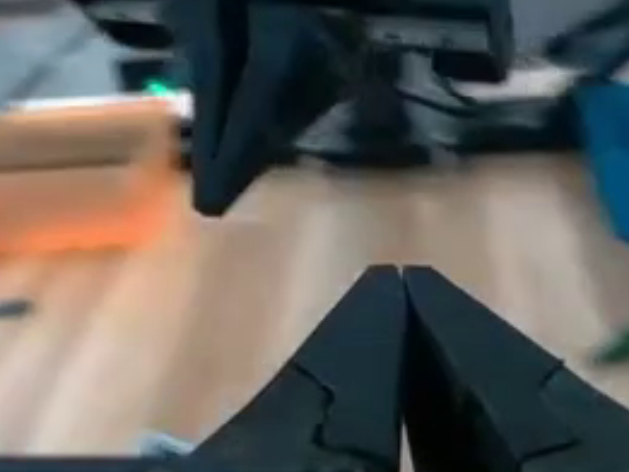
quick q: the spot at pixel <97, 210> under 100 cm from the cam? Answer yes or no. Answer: Yes.
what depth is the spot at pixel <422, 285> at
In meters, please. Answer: About 0.098 m from the camera.
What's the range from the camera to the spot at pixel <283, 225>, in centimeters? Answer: That's 58.7 cm.
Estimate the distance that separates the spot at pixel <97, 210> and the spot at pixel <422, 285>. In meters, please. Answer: ~0.504 m
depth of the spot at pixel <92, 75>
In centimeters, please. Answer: Maybe 347.5 cm.
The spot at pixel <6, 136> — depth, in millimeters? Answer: That's 661 mm.
